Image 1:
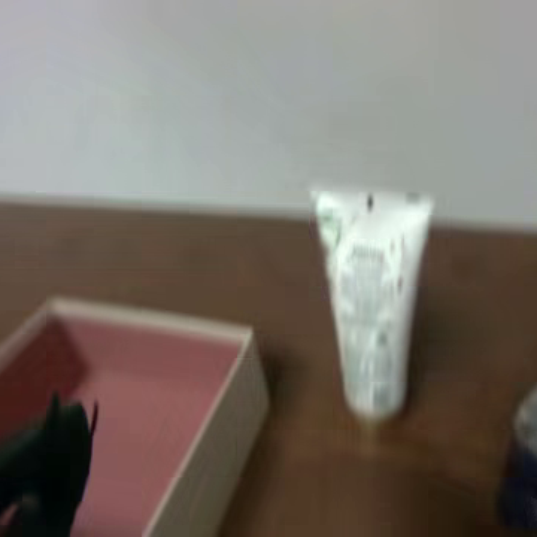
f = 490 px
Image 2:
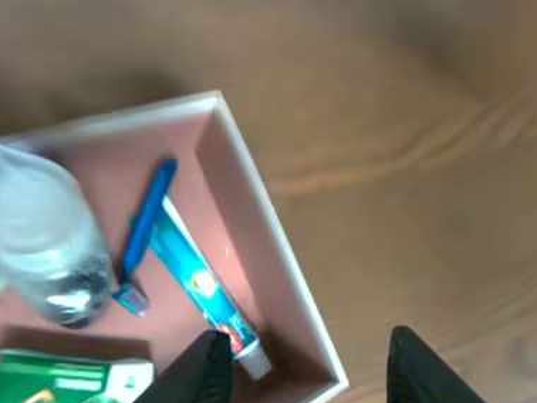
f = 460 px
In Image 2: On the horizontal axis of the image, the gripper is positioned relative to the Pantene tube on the right.
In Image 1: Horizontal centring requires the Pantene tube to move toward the left.
